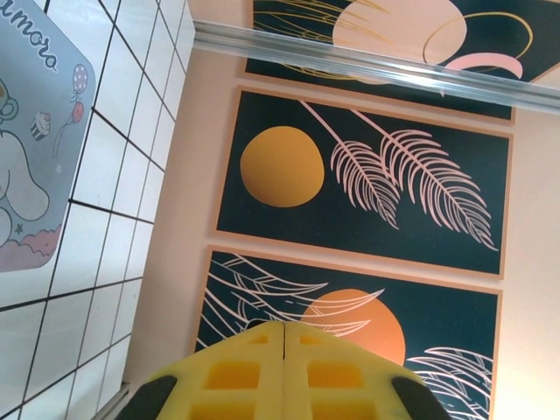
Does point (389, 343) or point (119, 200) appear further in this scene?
point (389, 343)

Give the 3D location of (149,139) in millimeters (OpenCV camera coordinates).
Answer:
(-205, -115, 547)

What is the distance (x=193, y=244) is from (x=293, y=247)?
203 millimetres

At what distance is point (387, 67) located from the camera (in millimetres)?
753

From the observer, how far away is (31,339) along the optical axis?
1.064 feet

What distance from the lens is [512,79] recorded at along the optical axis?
0.745 meters

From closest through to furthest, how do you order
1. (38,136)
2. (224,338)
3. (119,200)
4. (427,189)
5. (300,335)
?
(300,335), (38,136), (119,200), (224,338), (427,189)

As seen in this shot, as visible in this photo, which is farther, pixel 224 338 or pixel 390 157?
pixel 390 157

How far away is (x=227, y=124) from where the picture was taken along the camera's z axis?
0.736m

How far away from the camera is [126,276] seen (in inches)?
21.52

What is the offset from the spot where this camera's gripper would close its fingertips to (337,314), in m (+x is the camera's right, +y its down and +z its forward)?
(0.119, 0.175, 0.613)

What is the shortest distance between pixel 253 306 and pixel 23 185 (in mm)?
567

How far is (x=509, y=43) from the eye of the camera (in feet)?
2.112

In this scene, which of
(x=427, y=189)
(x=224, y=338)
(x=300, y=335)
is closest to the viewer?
(x=300, y=335)

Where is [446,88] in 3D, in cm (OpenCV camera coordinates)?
(37.4, -27.3, 76.3)

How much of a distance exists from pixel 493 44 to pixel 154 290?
80.6 cm

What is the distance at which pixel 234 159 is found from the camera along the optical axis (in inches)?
28.71

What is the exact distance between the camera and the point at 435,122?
2.520 ft

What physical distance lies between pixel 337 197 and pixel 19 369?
0.583 metres

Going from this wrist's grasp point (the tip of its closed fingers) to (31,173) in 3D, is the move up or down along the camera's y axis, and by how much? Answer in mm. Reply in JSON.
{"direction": "up", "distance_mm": 54}

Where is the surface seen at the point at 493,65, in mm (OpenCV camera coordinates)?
(445, -304, 710)

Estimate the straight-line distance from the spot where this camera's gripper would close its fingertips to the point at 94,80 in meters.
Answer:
0.210

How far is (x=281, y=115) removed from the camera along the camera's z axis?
29.49 inches

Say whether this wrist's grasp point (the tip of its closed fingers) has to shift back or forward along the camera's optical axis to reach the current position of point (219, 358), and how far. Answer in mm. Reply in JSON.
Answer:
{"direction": "back", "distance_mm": 23}

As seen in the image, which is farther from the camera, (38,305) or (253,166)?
(253,166)

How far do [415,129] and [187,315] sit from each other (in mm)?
624

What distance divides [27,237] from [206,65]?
654 millimetres
